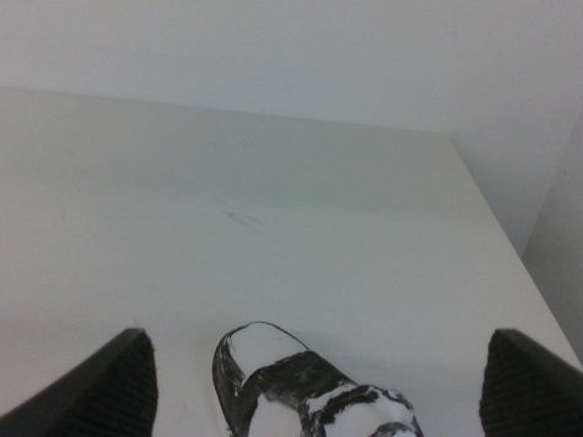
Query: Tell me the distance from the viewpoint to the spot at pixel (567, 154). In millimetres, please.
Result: About 650 millimeters.
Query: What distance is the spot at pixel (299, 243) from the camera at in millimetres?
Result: About 427 millimeters.
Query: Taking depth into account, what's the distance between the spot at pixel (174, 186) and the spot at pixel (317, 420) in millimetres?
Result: About 315 millimeters.
